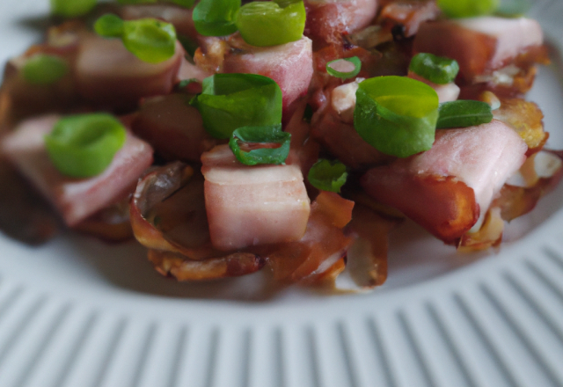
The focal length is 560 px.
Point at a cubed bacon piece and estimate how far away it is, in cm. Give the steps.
Location: (451, 178)
Edge pixels: (383, 202), (525, 144)
Apparent size = √((525 − 383)² + (202 − 144)²) = 153 px
True size ≈ 2.4 cm
Distance from the camera = focal length × true size ÷ apparent size = 560 × 2.4 ÷ 153 = 8.8 cm
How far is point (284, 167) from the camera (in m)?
0.087
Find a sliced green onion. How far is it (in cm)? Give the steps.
Location: (238, 103)
Edge pixels: (193, 105), (281, 98)
Apparent size = √((281 − 193)² + (105 − 98)²) = 88 px
True size ≈ 1.4 cm
Distance from the camera = focal length × true size ÷ apparent size = 560 × 1.4 ÷ 88 = 8.9 cm
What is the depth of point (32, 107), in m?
0.102
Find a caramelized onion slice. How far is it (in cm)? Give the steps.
Location: (205, 266)
Edge pixels: (149, 259), (263, 266)
Apparent size = √((263 − 149)² + (266 − 259)²) = 114 px
True size ≈ 1.8 cm
Distance from the camera = focal length × true size ÷ apparent size = 560 × 1.8 ÷ 114 = 8.8 cm
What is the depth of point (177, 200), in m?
0.093
